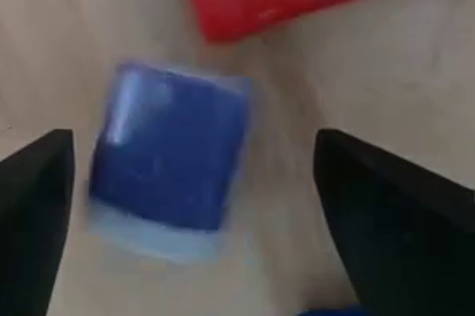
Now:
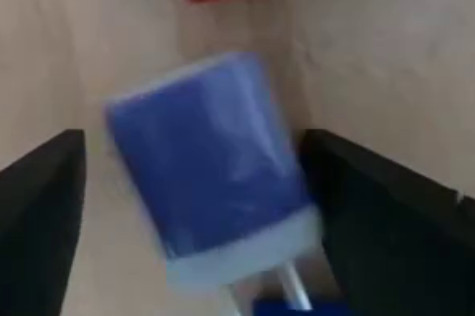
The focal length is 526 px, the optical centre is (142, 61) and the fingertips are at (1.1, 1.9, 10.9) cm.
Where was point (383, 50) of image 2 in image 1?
[390, 68]
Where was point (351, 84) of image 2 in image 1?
[364, 102]
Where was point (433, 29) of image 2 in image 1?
[433, 44]
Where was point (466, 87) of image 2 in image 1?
[471, 93]
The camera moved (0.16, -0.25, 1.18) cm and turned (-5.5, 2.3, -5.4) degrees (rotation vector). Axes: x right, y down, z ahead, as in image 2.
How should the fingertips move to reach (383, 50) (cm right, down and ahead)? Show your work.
Same point in image 1: (390, 68)
Lens distortion: small
Corrected for the turn = (390, 68) rotated by (5.5, -2.3, 5.4) degrees = (366, 40)
Shift in x = 366 - 383 = -17 px
Pixels from centre = 366 - 142 = 224 px
Depth = (focal length * move right - pixels from centre * move ahead) / shift = (526 * 0.16 - 224 * 1.18) / (-17) = (84.16 - 264.32) / (-17) = -180.16 / (-17) = 10.6 cm
Right of the camera = (x - centre x) * depth / focal length = (383 - 142) * 10.6 / 526 = 4.9 cm
Down from the camera = (y - centre y) * depth / focal length = (50 - 61) * 10.6 / 526 = -0.2 cm
Offset = (right, down, depth) - fingertips = (4.9, -0.2, 10.6) - (1.1, 1.9, 10.9) = (3.8, -2.1, -0.3) cm
Would closing now pinch that exact spot? no
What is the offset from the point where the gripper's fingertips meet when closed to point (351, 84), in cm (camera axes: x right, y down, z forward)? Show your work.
Same point in image 1: (364, 102)
Lens distortion: small, but the parallax is too slight for a reliable depth
Depth by eye: about 10.7 cm
Right of the camera = (x - centre x) * depth / focal length = (351 - 142) * 10.7 / 526 = 4.3 cm
Down from the camera = (y - centre y) * depth / focal length = (84 - 61) * 10.7 / 526 = 0.5 cm
Offset = (right, down, depth) - fingertips = (4.3, 0.5, 10.7) - (1.1, 1.9, 10.9) = (3.2, -1.4, -0.2) cm
Would closing now pinch that exact spot? maybe
